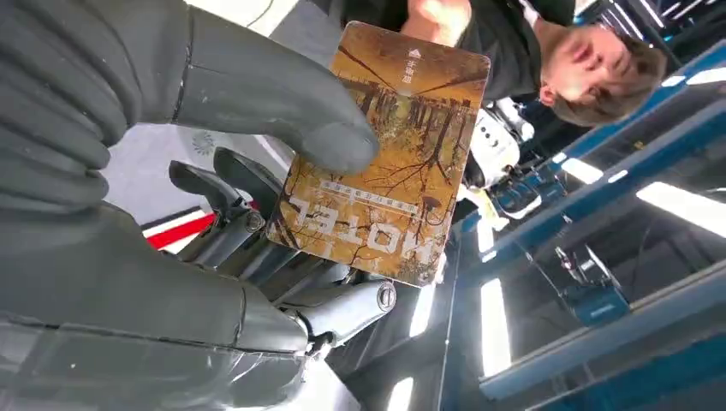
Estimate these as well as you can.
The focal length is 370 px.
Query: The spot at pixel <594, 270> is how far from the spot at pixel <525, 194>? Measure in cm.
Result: about 51.3 cm
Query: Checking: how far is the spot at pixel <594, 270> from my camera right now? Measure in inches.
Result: about 74.2 in
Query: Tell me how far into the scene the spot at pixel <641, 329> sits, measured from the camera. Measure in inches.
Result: about 76.5 in
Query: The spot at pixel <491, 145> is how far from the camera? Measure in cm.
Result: about 187.4 cm
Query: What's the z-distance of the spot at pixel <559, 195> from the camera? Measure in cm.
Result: about 368.6 cm
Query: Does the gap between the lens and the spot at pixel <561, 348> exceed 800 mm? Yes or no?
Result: yes
